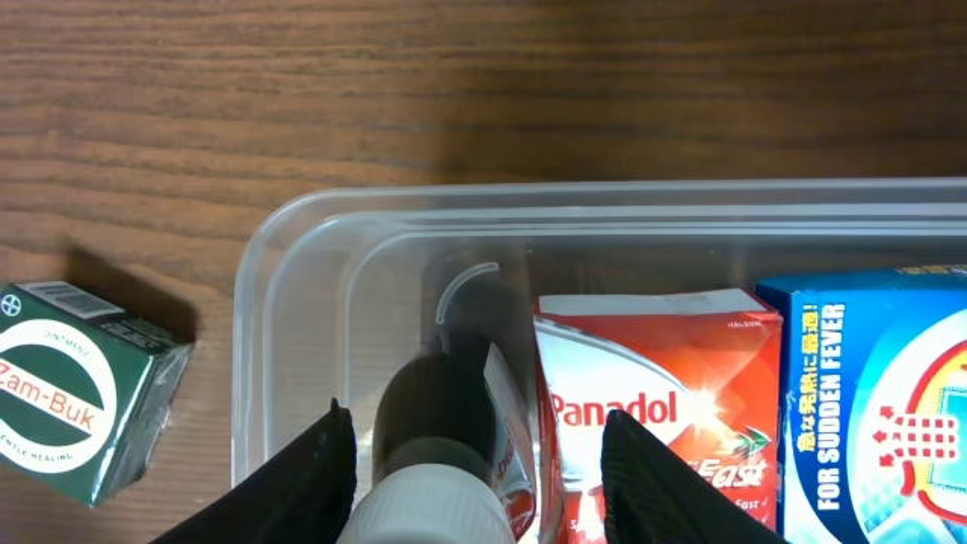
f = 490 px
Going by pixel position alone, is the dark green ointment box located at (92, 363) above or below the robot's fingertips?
Above
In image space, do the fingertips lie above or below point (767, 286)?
Below
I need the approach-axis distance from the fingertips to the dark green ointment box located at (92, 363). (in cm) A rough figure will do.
7
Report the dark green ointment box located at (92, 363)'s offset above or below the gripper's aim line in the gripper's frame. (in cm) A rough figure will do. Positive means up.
-3
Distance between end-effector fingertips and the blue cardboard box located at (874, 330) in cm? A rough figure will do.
13
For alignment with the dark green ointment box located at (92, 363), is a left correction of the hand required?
Yes
